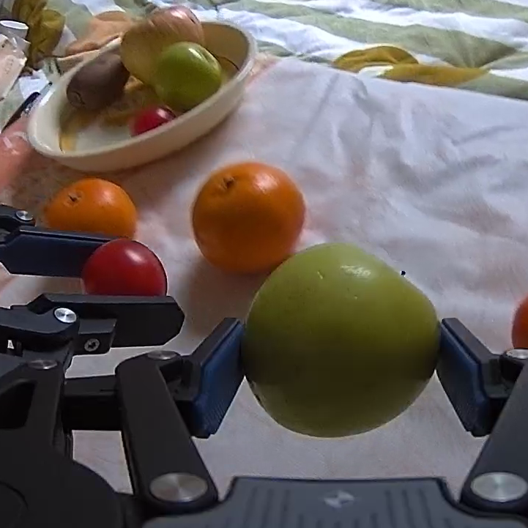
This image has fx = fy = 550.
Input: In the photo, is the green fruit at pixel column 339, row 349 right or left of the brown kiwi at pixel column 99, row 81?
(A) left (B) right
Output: B
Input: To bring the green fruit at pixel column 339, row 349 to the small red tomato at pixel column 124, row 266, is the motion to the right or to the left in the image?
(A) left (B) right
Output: A
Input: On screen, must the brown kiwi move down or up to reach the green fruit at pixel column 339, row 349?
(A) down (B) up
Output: A
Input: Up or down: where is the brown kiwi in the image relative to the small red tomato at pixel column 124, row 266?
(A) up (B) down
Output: A
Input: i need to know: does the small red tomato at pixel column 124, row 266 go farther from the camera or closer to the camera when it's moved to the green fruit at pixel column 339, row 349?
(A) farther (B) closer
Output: B
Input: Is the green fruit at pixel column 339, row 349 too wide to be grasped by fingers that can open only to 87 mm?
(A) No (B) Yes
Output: A
